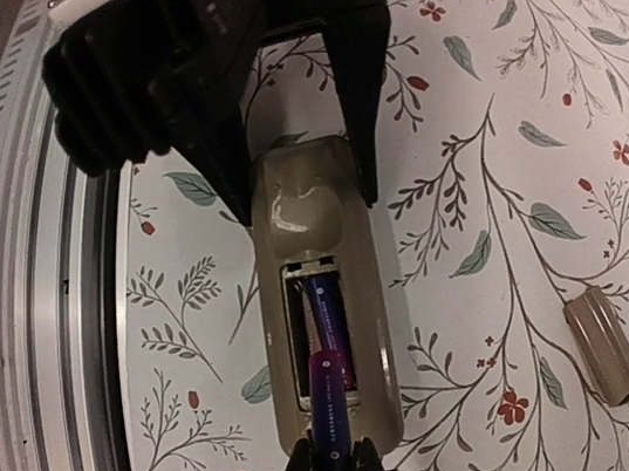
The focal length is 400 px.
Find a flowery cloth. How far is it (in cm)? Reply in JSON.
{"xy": [540, 141], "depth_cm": 17.9}
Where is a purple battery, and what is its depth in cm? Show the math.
Position in the image: (321, 287)
Endpoints: (318, 336), (347, 329)
Size in pixels = √((347 - 318)² + (336 - 329)²) = 30 px
True size ≈ 1.1 cm
Depth = focal length · true size / size in pixels = 400 · 1.1 / 30 = 14.7 cm
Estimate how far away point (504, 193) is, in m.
0.176
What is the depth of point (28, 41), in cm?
22.8
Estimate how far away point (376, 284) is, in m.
0.152
